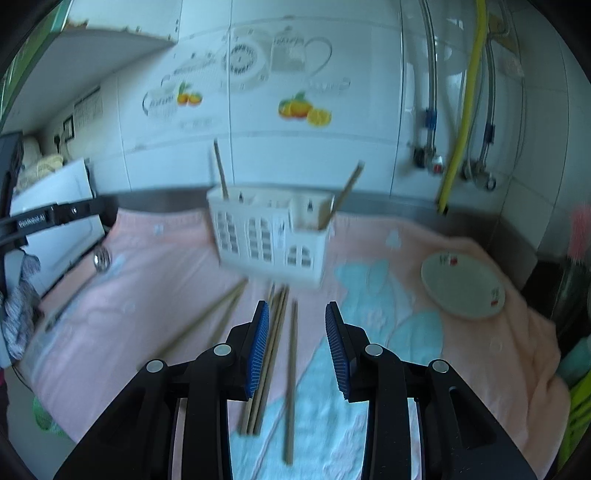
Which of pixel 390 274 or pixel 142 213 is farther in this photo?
pixel 142 213

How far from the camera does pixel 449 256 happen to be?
40.0 centimetres

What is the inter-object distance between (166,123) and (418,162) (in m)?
0.542

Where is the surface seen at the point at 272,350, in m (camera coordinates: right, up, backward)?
(-0.029, -0.128, -0.275)

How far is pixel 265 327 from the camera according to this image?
106 mm

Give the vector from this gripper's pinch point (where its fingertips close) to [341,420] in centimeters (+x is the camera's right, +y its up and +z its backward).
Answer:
(5.0, -14.9, -6.7)

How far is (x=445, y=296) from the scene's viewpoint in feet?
1.085

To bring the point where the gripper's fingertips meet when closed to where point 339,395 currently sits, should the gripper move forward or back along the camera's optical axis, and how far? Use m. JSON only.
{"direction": "forward", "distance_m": 0.092}

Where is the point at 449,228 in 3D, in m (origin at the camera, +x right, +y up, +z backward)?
(0.343, 0.052, -0.418)

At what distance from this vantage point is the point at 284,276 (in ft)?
1.207

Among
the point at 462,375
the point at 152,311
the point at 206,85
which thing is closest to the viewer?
the point at 462,375

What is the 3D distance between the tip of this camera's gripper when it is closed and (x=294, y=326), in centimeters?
19.0

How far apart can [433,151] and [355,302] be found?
0.307 meters

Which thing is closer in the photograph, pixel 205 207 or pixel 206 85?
pixel 206 85

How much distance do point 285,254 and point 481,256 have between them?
421 mm

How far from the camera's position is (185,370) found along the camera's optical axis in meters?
0.070

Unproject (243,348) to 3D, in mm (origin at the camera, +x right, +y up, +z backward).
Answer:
(-20, -38, -81)

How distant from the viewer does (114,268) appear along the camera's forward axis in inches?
15.28

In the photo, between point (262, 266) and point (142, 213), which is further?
point (142, 213)

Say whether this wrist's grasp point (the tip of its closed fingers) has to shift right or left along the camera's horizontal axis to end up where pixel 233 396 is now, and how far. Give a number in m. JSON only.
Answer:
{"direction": "left", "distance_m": 0.023}

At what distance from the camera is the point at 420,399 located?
60 millimetres

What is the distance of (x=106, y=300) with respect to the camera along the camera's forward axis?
314 mm

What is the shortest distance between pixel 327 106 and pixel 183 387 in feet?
1.439

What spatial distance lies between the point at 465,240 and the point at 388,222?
0.192 metres

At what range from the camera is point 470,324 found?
0.920 feet

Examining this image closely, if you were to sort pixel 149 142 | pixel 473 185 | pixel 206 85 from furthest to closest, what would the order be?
pixel 149 142
pixel 473 185
pixel 206 85

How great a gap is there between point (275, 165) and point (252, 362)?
1.367 feet
